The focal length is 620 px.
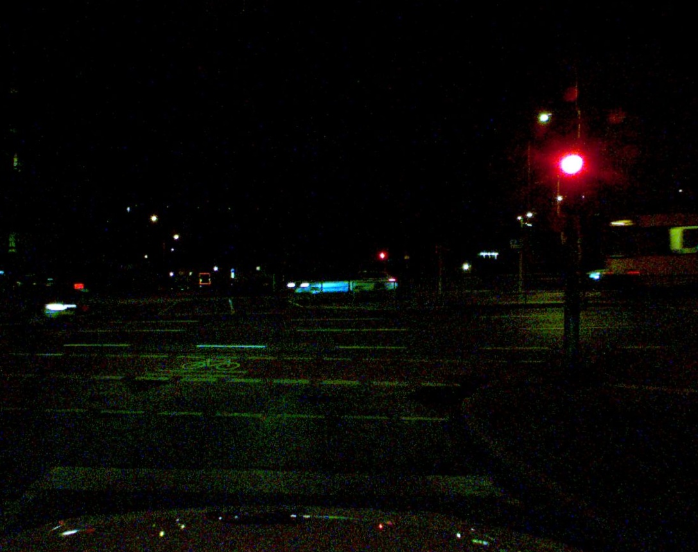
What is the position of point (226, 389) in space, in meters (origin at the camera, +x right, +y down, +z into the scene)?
(-1.68, 1.51, 8.23)

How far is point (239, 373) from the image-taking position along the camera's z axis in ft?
31.8

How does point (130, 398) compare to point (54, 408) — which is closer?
point (54, 408)

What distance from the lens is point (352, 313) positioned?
22.2 meters

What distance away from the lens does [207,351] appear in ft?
40.5

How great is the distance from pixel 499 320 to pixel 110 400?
14.4 m

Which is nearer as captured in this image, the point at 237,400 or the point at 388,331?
the point at 237,400

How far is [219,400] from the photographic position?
7.57 meters

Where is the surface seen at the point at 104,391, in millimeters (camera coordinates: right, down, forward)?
(-3227, 1517, 7789)

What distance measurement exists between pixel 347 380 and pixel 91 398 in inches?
145

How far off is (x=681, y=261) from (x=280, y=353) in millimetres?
21069

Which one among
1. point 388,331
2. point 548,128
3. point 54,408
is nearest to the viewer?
point 54,408

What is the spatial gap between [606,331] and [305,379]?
10316 mm

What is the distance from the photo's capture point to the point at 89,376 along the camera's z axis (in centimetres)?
887

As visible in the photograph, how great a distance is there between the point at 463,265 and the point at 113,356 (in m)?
53.9

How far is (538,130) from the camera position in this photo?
5372 centimetres

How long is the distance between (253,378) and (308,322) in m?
10.0

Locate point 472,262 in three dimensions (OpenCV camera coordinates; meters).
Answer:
(11.36, -1.26, 62.95)

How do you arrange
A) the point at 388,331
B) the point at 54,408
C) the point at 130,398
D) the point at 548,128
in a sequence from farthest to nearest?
1. the point at 548,128
2. the point at 388,331
3. the point at 130,398
4. the point at 54,408

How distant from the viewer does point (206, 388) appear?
8348 mm

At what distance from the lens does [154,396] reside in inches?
297

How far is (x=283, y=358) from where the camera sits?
11497 millimetres

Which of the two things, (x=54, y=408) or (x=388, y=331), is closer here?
(x=54, y=408)
